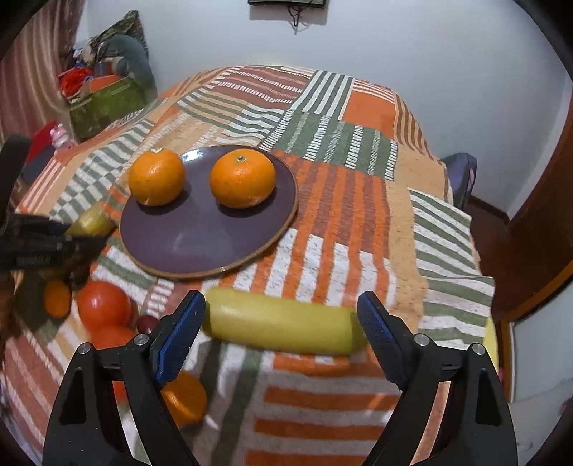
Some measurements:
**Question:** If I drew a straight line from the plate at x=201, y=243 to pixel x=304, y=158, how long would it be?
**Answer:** Around 21.4 cm.

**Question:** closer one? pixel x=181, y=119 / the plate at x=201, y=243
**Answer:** The plate at x=201, y=243.

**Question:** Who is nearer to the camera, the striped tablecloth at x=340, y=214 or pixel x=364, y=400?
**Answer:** Pixel x=364, y=400.

